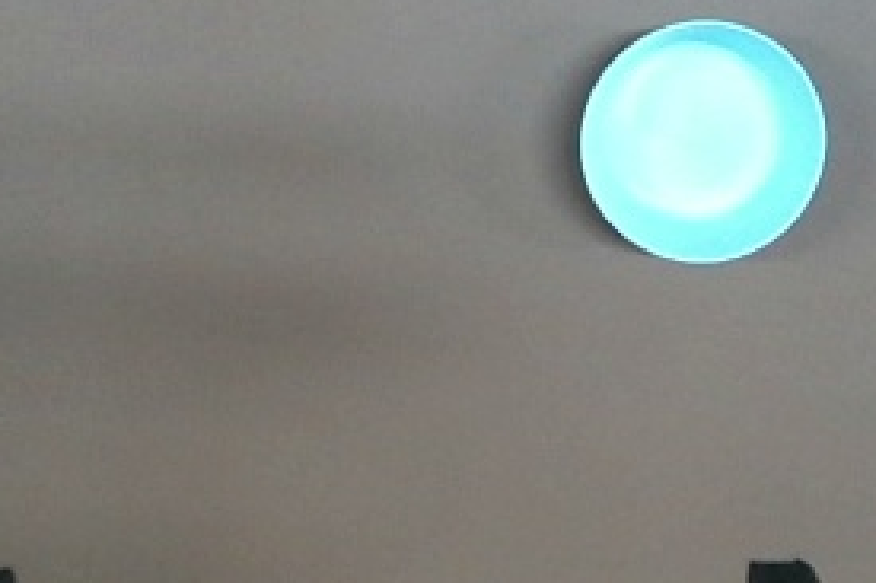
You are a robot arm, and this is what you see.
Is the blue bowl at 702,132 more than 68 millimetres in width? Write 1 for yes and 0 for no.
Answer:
1
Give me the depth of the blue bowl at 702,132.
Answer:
The camera is 62.6 centimetres from the blue bowl at 702,132.
